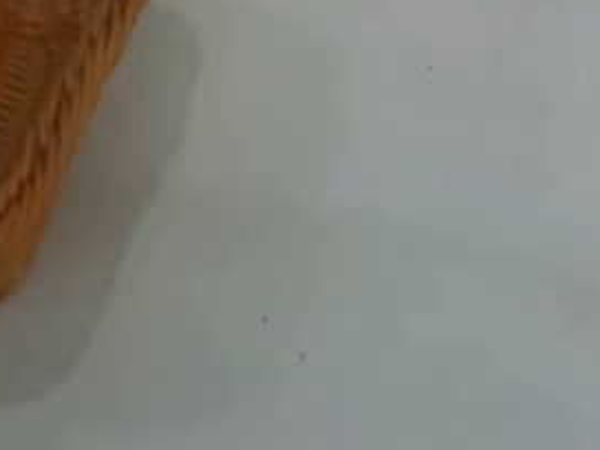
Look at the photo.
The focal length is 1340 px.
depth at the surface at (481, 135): 0.541 meters
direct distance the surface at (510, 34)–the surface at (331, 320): 0.157 meters
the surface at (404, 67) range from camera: 0.560 meters
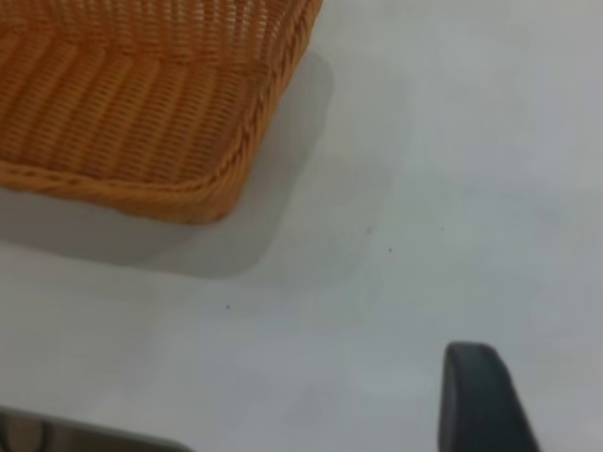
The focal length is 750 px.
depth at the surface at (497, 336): 0.451 meters
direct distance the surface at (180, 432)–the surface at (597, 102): 0.358 meters
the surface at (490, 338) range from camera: 0.450 meters
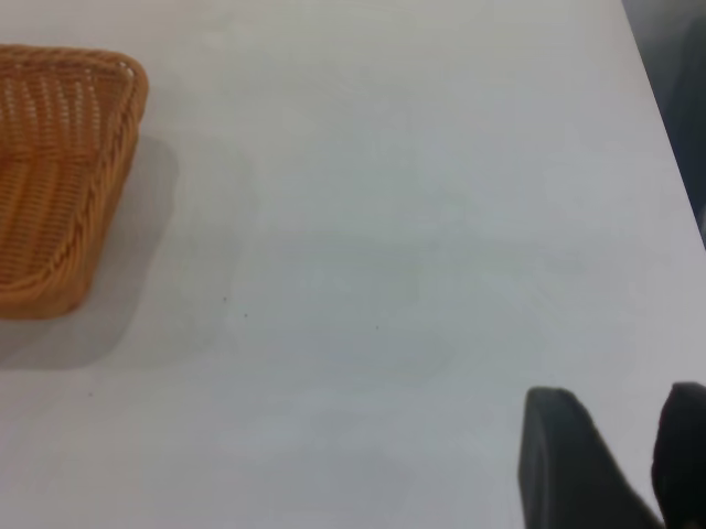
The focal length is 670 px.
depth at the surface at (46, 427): 0.423 meters
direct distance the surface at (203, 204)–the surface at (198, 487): 0.213 meters
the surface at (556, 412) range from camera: 0.113 meters
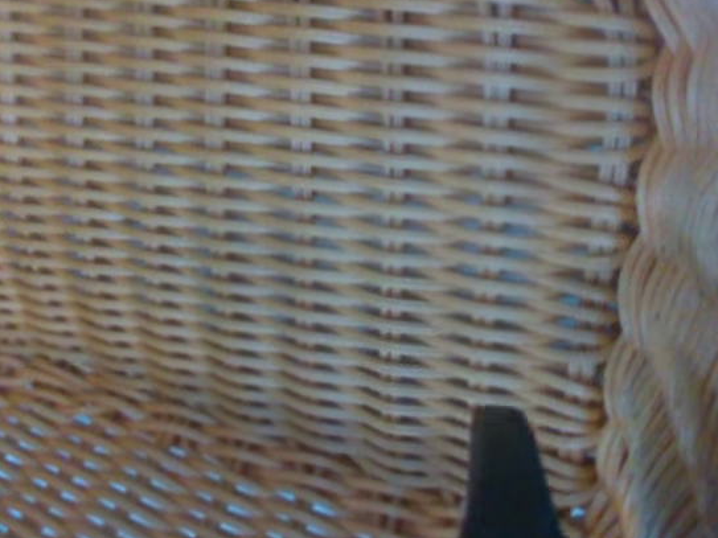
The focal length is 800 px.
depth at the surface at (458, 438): 0.212 meters
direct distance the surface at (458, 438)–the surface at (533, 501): 0.116 meters
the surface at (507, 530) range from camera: 0.091 meters
